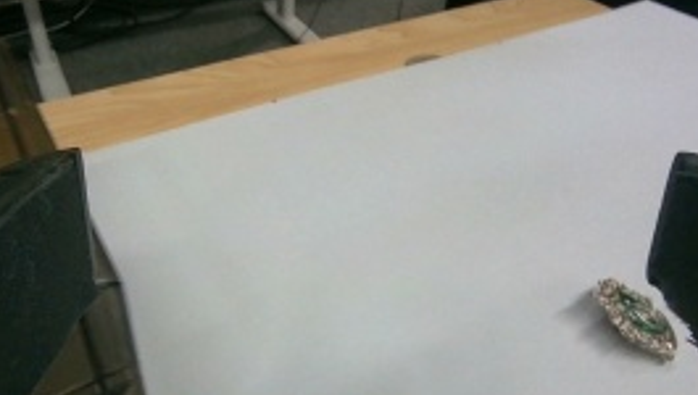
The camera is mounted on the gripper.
> Calculate the distance from pixel [169, 314] to pixel [583, 38]. Measure in cm.
39.5 centimetres
> Would you say pixel [583, 38] lies more than 62 centimetres from where the camera is?
no
> Camera distance of pixel [169, 314], in cm?
23.7 centimetres
> Give me the difference in range between pixel [464, 119] and pixel [185, 383], the first being farther. Measure in cm.
14.9 centimetres
> Tell me: pixel [175, 356] or pixel [525, 56], which is nearer the camera?
pixel [175, 356]
> What distance separates pixel [183, 369] from the camera, in cm?
21.9 centimetres
> Please compute the straight-line distance between pixel [525, 56] and pixel [464, 119]. Measure in cm.
11.2 centimetres
